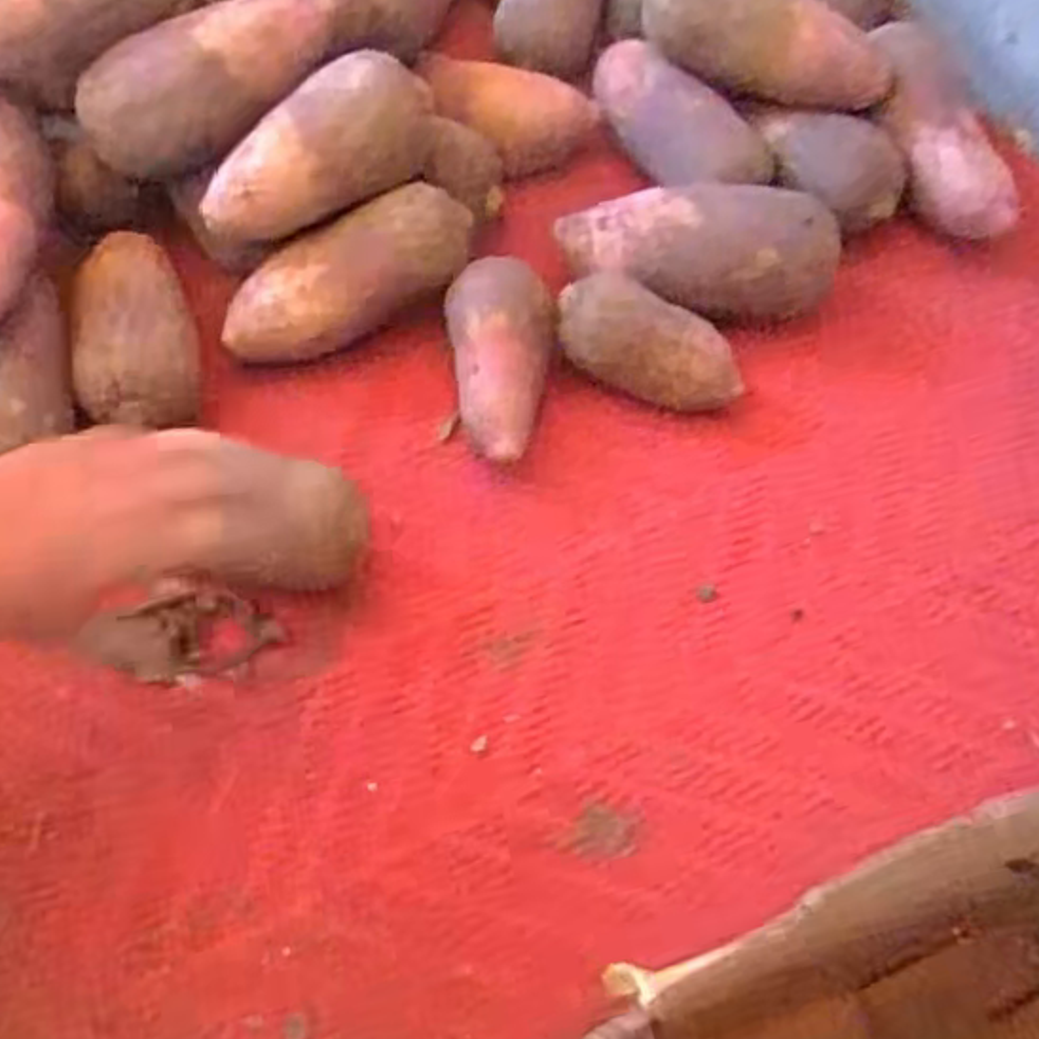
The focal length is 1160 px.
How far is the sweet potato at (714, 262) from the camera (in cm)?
71.8
